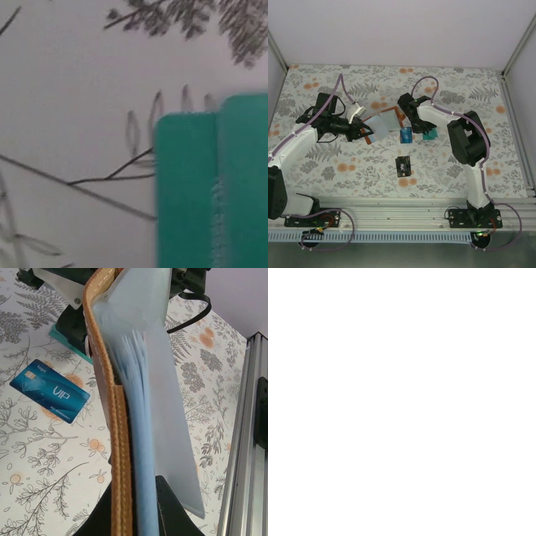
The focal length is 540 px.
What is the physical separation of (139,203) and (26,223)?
0.061ft

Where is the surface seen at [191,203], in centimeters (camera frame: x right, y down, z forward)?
(1.1, 1.3, 9.9)

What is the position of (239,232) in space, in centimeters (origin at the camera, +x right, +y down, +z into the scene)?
(2.0, 1.9, 10.1)

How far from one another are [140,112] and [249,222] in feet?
0.10

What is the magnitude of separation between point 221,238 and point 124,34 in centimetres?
4.1

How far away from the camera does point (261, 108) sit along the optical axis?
0.10 metres

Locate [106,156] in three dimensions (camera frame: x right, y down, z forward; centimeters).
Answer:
(-0.4, 0.4, 9.6)

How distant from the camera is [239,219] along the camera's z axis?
0.10 meters

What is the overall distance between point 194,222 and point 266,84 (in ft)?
0.09

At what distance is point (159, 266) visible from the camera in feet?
0.33

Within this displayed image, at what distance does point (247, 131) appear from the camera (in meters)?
0.10

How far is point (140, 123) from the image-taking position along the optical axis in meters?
0.10

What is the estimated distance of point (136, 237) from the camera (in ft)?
0.32

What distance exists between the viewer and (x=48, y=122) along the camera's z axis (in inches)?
3.68

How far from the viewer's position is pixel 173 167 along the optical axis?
9.7 centimetres

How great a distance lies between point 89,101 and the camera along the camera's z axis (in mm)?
94
